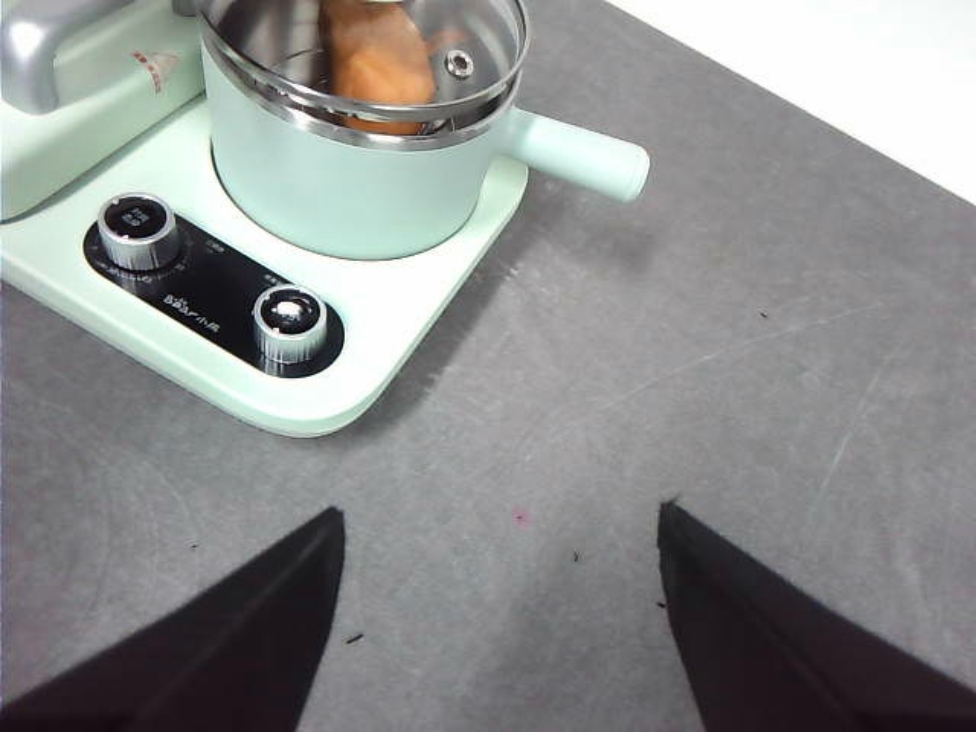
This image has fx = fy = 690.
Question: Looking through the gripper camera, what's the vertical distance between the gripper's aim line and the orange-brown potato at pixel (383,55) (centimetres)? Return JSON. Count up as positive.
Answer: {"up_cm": 9.1}

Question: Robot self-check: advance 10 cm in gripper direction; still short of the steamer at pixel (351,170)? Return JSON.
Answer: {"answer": true}

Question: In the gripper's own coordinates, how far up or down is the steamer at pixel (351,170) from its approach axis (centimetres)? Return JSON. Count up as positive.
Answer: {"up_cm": 4.1}

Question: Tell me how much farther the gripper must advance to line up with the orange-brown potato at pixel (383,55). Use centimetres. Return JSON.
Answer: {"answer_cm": 26.7}

